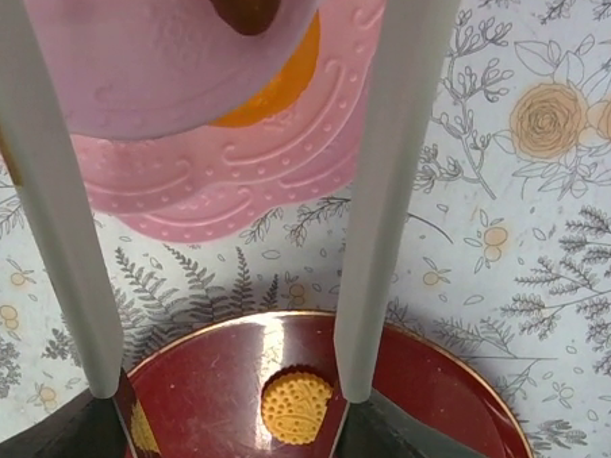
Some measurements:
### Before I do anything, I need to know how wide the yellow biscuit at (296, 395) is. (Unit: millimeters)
about 40 mm

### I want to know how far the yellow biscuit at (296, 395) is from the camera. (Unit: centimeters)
about 35.8 cm

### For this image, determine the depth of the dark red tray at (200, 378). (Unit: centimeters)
about 37.0 cm

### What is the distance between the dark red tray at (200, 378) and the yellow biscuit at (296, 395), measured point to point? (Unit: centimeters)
about 6.1 cm

